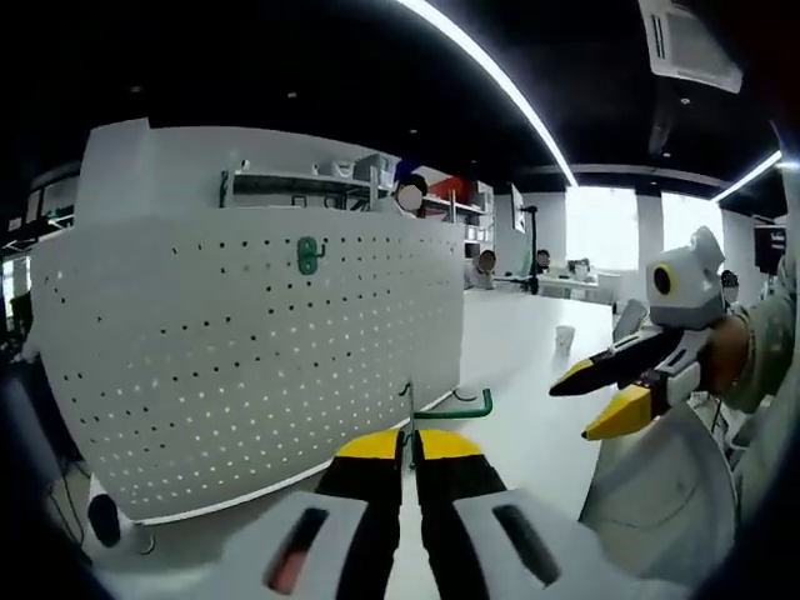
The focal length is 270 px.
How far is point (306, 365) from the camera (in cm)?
30.9
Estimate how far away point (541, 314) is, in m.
1.28
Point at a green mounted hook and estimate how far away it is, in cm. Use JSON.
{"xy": [309, 253], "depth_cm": 29.2}
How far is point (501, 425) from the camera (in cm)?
44.3
